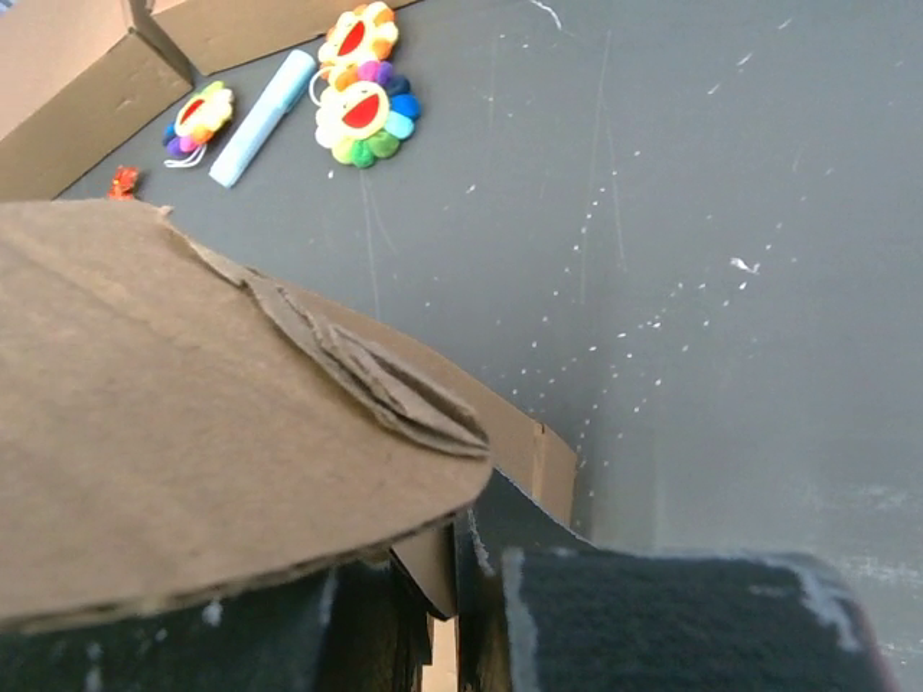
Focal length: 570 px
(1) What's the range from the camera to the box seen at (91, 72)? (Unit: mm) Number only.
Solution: 457
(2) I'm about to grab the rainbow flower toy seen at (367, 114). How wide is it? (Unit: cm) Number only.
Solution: 7.2
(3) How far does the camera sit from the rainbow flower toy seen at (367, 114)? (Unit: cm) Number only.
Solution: 37.3
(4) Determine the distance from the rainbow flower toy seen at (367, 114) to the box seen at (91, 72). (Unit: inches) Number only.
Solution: 10.4
